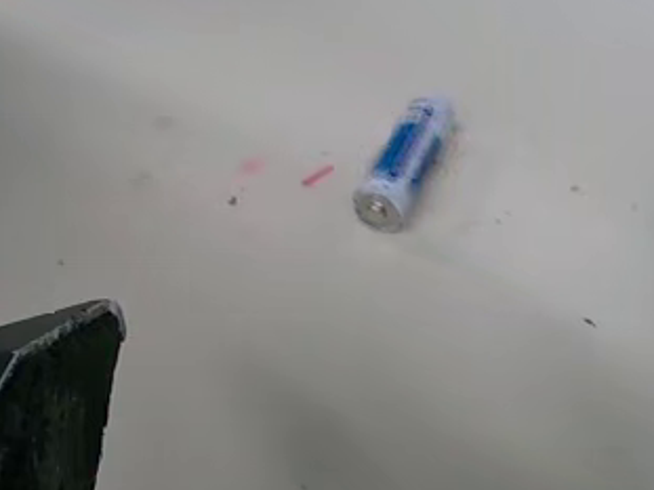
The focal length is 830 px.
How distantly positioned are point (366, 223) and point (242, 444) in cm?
7.1

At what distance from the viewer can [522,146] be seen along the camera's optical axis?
0.22 m

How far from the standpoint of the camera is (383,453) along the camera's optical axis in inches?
5.86

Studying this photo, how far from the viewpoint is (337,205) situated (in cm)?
20.6

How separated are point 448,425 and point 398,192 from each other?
2.61 inches

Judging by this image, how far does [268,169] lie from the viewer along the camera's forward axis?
0.717ft

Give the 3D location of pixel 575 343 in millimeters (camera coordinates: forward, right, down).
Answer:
(168, 50, 20)

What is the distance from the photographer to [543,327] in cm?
17.2

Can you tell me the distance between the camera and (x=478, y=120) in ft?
0.77

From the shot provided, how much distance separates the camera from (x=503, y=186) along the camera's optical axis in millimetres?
211

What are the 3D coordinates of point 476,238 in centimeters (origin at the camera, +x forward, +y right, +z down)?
(19.6, 3.5, -0.2)

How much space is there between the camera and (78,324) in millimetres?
86

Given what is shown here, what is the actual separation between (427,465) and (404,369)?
0.079 ft

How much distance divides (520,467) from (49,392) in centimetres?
9.3

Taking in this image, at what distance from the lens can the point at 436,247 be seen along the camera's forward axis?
19.4cm

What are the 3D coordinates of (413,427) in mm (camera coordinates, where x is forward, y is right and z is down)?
(153, 16, 34)
